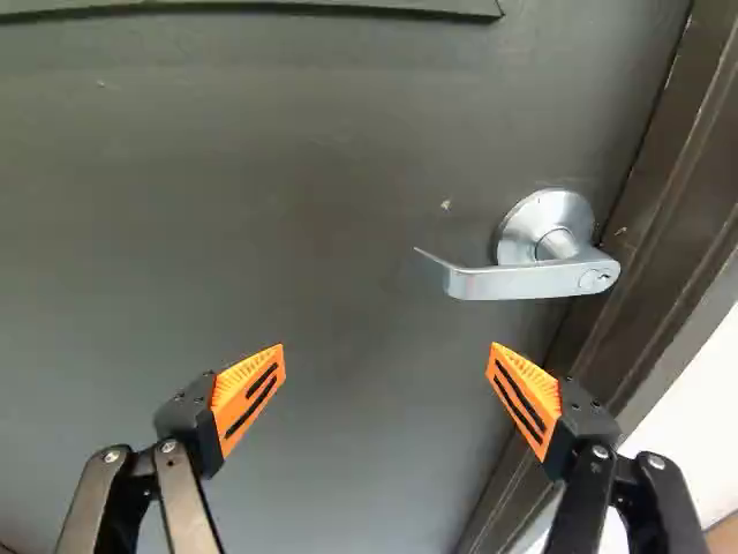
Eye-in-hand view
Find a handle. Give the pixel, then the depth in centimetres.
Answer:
(x=513, y=282), 18.8 centimetres
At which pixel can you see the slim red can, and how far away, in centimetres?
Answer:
Slim red can not found.
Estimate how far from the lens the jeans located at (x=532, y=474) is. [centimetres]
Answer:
Jeans not found.
